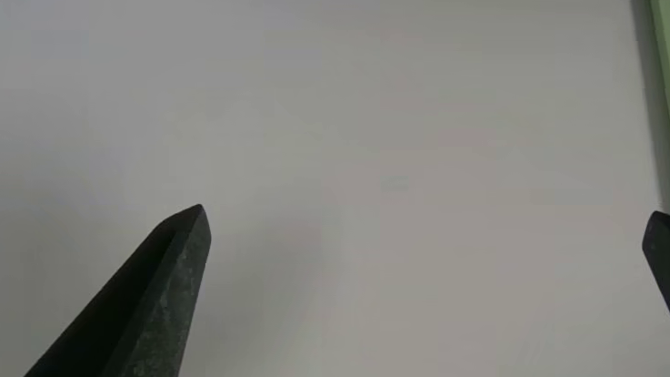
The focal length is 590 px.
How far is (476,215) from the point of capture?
296 mm

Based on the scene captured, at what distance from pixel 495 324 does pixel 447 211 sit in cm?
6.2

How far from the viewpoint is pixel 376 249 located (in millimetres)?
291

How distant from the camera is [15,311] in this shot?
28.4cm

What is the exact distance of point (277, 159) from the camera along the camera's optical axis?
1.015 ft

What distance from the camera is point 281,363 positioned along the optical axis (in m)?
0.272

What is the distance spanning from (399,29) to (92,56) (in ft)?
0.552

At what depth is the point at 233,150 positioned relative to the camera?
12.27 inches

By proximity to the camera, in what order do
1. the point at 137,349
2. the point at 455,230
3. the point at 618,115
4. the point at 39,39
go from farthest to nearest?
the point at 39,39 → the point at 618,115 → the point at 455,230 → the point at 137,349

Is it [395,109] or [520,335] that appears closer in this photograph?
[520,335]

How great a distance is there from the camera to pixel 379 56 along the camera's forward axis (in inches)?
13.03

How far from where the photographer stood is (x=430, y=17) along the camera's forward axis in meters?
0.340

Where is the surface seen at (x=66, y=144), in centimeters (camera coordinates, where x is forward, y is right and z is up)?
(31.5, -13.7, 2.2)

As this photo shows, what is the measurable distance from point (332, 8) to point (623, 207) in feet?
0.633

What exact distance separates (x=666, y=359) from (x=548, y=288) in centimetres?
6.6

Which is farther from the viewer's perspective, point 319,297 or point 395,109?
point 395,109

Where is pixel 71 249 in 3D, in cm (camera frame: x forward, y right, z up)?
(29.4, -12.8, -3.1)

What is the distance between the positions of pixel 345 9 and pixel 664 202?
0.667 feet

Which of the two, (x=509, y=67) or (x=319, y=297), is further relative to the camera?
(x=509, y=67)

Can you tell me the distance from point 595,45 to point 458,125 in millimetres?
96

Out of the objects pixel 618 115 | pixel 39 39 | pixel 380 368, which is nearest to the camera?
pixel 380 368

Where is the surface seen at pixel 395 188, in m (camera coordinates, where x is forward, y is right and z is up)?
(0.302, 0.031, -0.001)

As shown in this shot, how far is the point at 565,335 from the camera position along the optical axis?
0.272 metres
